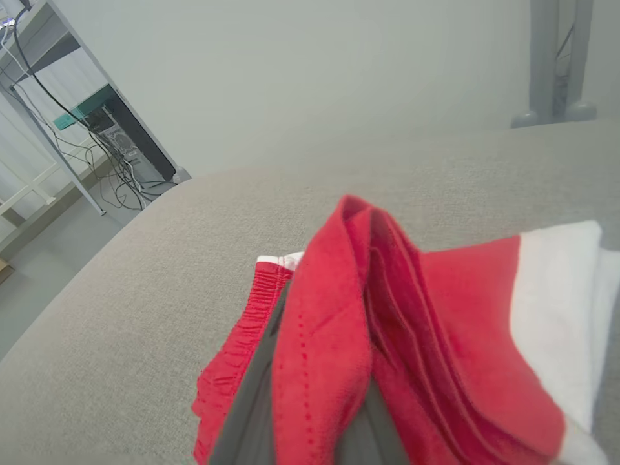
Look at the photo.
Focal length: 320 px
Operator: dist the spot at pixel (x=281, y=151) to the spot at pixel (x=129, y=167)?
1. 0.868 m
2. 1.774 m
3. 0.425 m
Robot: 1
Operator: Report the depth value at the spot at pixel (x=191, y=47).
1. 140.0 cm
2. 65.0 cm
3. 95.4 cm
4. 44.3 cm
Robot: 2
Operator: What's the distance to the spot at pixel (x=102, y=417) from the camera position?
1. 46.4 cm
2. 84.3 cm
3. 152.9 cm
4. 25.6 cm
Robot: 4
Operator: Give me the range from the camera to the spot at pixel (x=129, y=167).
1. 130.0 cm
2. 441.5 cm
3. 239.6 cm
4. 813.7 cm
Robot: 1
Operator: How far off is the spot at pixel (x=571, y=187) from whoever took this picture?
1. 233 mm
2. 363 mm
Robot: 1
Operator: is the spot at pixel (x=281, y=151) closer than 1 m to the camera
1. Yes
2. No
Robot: 1
